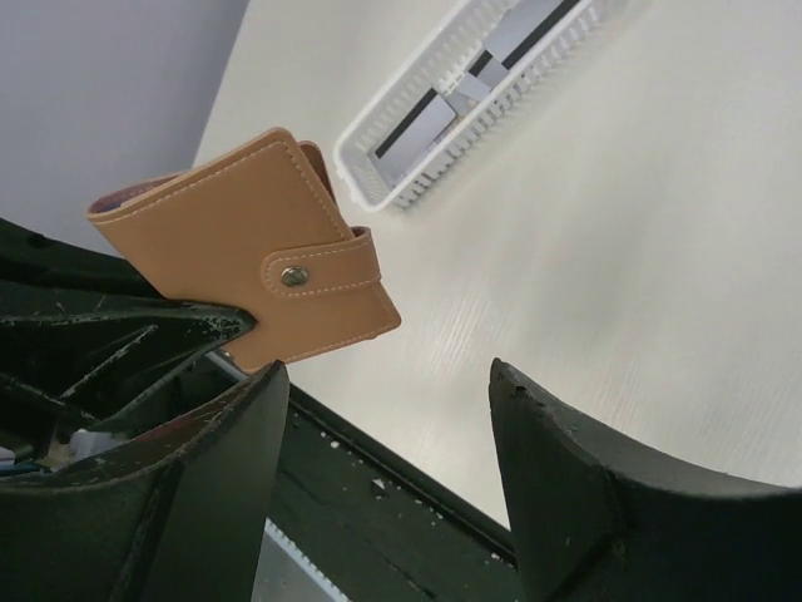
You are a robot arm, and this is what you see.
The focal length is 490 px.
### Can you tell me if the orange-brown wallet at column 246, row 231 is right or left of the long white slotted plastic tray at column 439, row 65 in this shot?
left

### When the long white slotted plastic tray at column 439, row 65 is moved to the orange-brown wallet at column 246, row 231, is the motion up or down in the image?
down

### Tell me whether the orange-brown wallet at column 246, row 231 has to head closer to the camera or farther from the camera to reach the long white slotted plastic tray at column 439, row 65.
farther

